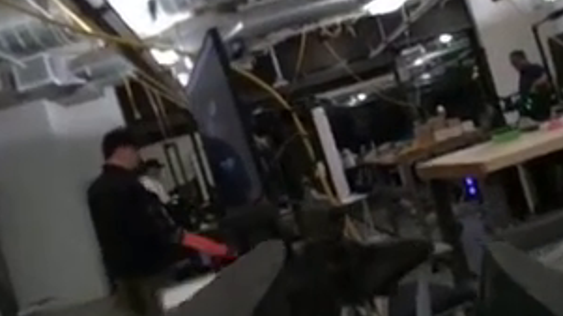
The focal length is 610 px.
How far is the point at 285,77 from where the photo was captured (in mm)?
5370

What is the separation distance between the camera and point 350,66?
533.3cm

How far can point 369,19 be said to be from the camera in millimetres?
5356

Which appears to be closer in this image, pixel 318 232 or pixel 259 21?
pixel 318 232

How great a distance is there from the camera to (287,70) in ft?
17.598

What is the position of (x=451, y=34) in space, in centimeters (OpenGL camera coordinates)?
(151.7, 109.9, -531.7)

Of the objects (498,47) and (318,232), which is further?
(498,47)

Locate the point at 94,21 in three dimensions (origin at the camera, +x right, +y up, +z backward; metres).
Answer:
(-1.096, 0.803, -3.628)

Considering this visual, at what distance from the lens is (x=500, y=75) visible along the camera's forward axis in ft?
16.897

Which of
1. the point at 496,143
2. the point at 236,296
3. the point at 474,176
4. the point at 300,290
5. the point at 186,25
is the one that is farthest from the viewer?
the point at 186,25

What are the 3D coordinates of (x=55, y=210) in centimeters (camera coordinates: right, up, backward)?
(-184.7, -42.9, -506.5)

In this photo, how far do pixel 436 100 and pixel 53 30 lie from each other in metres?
3.173

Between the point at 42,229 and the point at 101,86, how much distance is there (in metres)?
1.274

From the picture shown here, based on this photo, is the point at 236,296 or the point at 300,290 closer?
the point at 236,296

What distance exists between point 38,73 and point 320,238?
4.927m

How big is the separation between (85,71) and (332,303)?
497.2 cm

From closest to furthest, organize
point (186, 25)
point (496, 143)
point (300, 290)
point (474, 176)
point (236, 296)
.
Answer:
point (236, 296) < point (300, 290) < point (474, 176) < point (496, 143) < point (186, 25)

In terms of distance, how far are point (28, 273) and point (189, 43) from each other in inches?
90.03

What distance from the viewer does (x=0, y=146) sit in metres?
5.111

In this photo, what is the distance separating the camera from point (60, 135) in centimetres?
514.9

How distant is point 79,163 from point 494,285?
5320 millimetres

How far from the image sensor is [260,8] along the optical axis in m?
5.135

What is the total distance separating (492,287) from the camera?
3.55 inches
